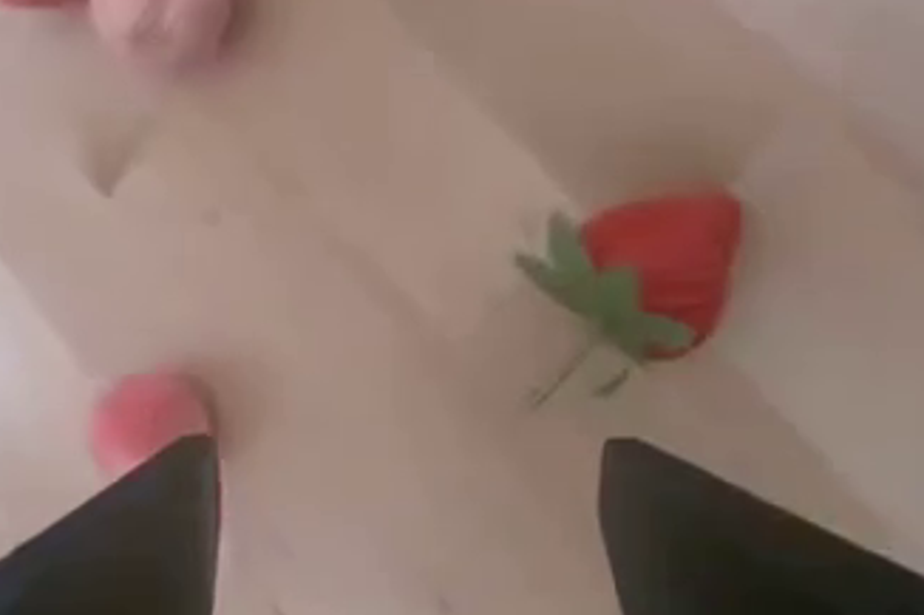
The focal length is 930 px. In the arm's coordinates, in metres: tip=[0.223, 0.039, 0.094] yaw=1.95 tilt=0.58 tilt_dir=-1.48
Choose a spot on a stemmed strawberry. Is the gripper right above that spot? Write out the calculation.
Stemmed strawberry: pixel (653, 270)
Where the gripper would land: (630, 349)
Offset right in the image ~ 0.004 m
Offset up in the image ~ 0.017 m
Image right, in the arm's axes = (cos(yaw), sin(yaw)) = (cos(1.95), sin(1.95)) = (-0.370, 0.929)
Image up, in the arm's axes = (-sin(yaw), cos(yaw)) = (-0.929, -0.370)
Move = offset right * image right + offset up * image up = 0.004 * (-0.370, 0.929) + 0.017 * (-0.929, -0.370) = (-0.017, -0.003) m
Target = tip + move = (0.223, 0.039) + (-0.017, -0.003) = (0.206, 0.036) m
Distance to move = sqrt((-0.017)**2 + (-0.003)**2) = 0.017 m
Lined up (within 0.02 m)? 0.017 < 0.02, so yes
